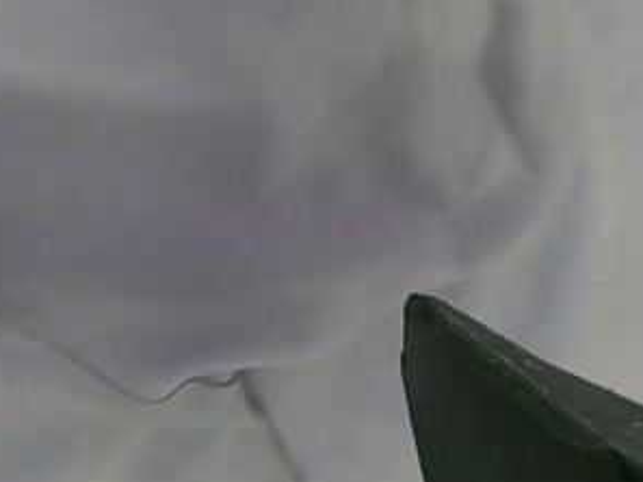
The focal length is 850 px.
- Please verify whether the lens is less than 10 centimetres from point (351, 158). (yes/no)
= no
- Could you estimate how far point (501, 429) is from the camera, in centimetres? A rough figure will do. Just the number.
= 11
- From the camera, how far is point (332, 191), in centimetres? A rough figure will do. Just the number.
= 20
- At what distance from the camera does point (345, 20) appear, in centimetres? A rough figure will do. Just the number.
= 18
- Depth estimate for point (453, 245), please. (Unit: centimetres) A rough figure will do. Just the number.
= 21
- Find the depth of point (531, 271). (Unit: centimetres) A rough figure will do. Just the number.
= 23
